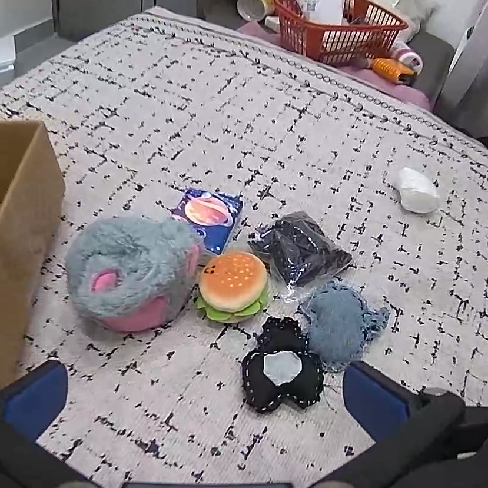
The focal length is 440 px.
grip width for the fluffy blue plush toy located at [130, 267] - 8.6 cm.
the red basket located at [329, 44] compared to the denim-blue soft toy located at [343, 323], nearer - The denim-blue soft toy.
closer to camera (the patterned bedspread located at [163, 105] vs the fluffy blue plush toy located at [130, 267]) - The fluffy blue plush toy.
